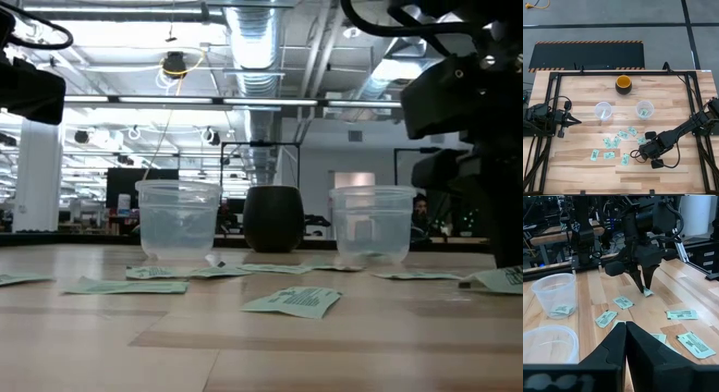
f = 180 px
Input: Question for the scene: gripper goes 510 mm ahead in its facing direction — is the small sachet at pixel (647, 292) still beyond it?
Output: Nope.
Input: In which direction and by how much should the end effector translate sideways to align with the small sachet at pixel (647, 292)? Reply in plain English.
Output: The sideways correction needed to align the end effector with the small sachet at pixel (647, 292) is 91 mm to the right.
